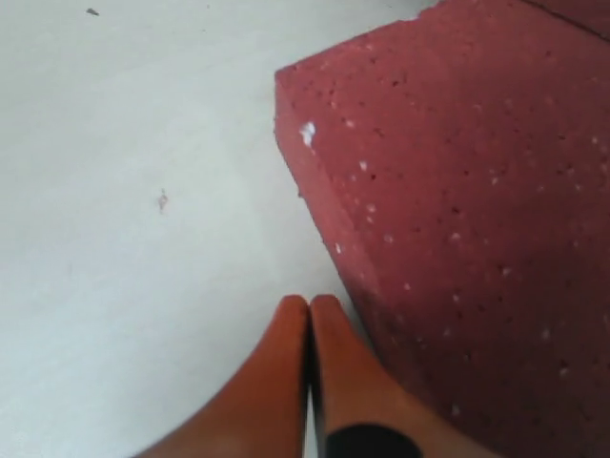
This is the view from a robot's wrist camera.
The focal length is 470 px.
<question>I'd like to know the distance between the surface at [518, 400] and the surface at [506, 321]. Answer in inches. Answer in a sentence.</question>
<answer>I'd say 0.6 inches.</answer>
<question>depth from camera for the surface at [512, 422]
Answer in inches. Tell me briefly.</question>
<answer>Looks like 3.9 inches.</answer>
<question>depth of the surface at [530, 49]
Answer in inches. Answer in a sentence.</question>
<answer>It's 4.8 inches away.</answer>
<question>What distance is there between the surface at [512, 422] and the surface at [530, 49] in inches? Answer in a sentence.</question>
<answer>It's about 3.6 inches.</answer>
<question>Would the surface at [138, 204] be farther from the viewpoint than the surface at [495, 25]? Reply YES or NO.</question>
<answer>YES</answer>
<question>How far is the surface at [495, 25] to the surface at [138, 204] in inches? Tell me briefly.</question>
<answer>Just about 4.8 inches.</answer>
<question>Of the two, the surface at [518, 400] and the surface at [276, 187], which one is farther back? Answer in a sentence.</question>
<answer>The surface at [276, 187] is deeper.</answer>
